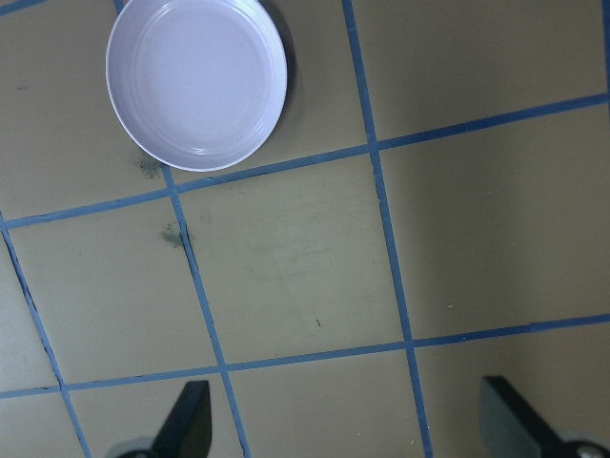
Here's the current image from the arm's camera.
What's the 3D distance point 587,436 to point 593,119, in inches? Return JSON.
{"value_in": 14.7}
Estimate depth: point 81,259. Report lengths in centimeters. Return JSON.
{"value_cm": 56.2}
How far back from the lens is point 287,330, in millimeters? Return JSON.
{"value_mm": 546}
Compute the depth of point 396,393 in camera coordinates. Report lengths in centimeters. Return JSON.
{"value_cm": 54.6}
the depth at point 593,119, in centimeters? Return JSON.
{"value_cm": 44.2}
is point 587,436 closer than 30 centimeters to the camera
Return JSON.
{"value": false}
